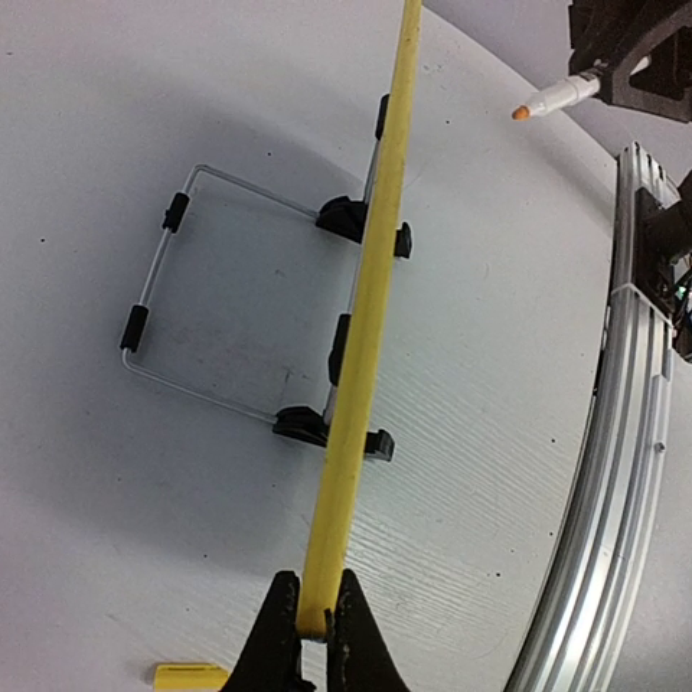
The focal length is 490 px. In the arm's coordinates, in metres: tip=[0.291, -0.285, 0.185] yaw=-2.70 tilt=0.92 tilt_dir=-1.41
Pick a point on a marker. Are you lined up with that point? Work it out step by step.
Marker: pixel (573, 90)
Where the gripper would land if lowered vertically: (209, 559)
Offset right in the picture ≈ 0.079 m
Offset up in the picture ≈ 0.146 m
Picture right, in the arm's axes = (cos(yaw), sin(yaw)) = (cos(-2.70), sin(-2.70)) = (-0.904, -0.427)
Picture up, in the arm's axes = (-sin(yaw), cos(yaw)) = (0.427, -0.904)
Move = offset right * picture right + offset up * picture up = 0.079 * (-0.904, -0.427) + 0.146 * (0.427, -0.904) = (-0.009, -0.166) m
New position = tip + move = (0.291, -0.285) + (-0.009, -0.166) = (0.282, -0.451) m
Length of the move = sqrt((-0.009)^2 + (-0.166)^2) = 0.166 m
Lined up (within 0.02 m)? 0.166 >= 0.02, so no
